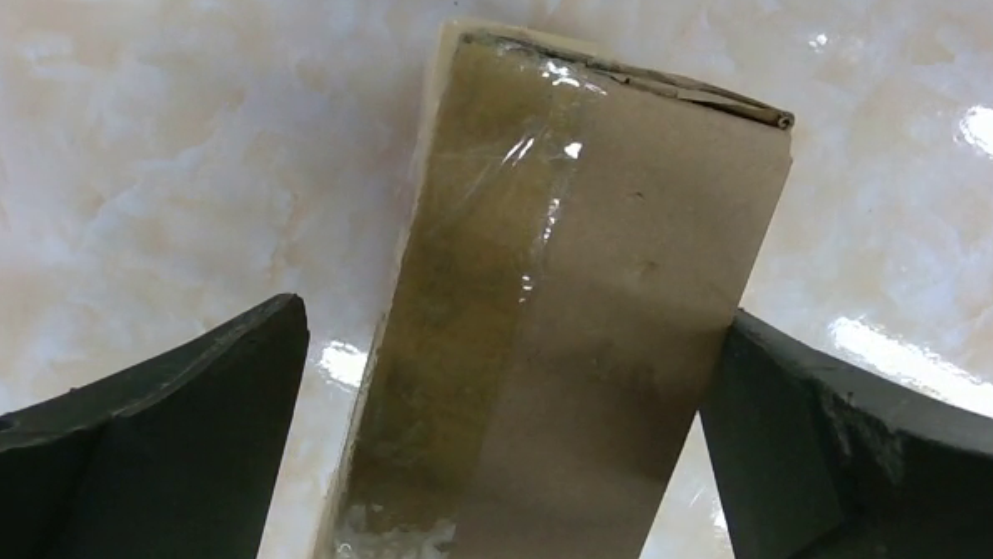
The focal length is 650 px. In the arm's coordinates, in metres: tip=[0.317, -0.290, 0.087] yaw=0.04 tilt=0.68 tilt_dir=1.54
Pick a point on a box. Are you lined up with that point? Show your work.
Box: at (598, 192)
Where the gripper would land, going straight down: (493, 310)
Gap right in the picture ≈ 0.016 m
Gap up in the picture ≈ 0.031 m
Picture right, in the arm's axes = (cos(yaw), sin(yaw)) = (cos(0.04), sin(0.04)) = (0.999, 0.040)
Picture up, in the arm's axes = (-sin(yaw), cos(yaw)) = (-0.040, 0.999)
Move = gap right · picture right + gap up · picture up = 0.016 · (0.999, 0.040) + 0.031 · (-0.040, 0.999) = (0.015, 0.032) m
Goal = tip + move = (0.317, -0.290) + (0.015, 0.032) = (0.332, -0.258) m
Distance to move = √(0.015² + 0.032²) = 0.035 m
Lined up (within 0.02 m)? 0.035 ≥ 0.02, so no
